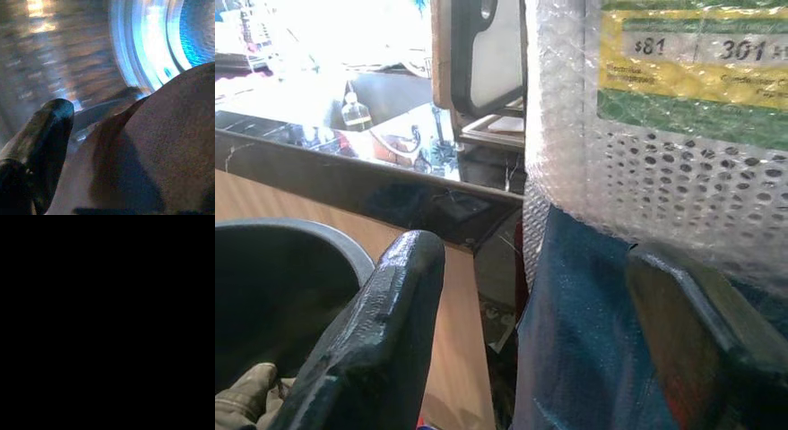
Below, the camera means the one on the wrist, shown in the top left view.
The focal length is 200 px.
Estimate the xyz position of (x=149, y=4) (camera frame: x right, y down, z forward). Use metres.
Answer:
(0.101, -0.245, 0.461)

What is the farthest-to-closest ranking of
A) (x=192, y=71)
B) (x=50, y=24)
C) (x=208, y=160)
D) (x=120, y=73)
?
(x=120, y=73)
(x=50, y=24)
(x=192, y=71)
(x=208, y=160)

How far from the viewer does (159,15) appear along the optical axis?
0.47 meters

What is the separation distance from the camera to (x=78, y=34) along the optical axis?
463 millimetres

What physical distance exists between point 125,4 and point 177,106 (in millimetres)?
458

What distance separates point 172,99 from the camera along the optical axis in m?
0.08

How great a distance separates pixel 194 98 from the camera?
0.07 metres

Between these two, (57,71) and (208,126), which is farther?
(57,71)

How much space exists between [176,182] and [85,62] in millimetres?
452

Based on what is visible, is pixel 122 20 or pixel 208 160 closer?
pixel 208 160

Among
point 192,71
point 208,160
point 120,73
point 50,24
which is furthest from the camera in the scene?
point 120,73

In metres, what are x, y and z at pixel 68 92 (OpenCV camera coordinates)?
(-0.094, -0.036, 0.474)

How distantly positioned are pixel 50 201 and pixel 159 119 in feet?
0.17

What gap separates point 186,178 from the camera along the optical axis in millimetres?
68

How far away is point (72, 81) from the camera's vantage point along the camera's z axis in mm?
480

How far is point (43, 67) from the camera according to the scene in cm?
43.2

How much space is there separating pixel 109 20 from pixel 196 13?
202 mm

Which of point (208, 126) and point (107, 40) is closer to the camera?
point (208, 126)

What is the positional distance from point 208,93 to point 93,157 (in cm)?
5.9

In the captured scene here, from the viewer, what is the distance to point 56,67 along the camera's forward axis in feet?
1.49

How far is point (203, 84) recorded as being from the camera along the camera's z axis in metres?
0.08

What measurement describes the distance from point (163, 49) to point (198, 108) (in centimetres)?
48.4

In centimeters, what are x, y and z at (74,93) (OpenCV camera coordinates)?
(-8.1, -3.5, 48.0)
